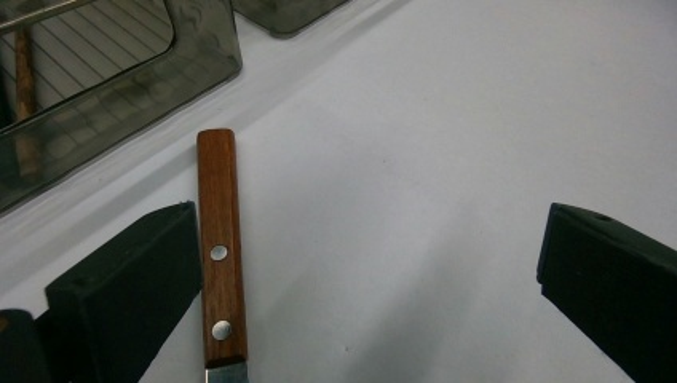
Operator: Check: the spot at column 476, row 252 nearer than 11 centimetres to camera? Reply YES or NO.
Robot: NO
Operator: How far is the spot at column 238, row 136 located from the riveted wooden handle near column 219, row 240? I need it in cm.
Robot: 6.1
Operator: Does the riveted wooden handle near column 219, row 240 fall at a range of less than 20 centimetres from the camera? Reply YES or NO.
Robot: YES
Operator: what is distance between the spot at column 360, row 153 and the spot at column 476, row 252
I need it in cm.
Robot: 6.9
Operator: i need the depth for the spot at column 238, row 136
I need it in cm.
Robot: 17.0
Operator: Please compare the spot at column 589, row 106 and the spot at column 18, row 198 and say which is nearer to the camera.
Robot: spot at column 18, row 198
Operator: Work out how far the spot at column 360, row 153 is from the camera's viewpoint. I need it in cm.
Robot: 16.9
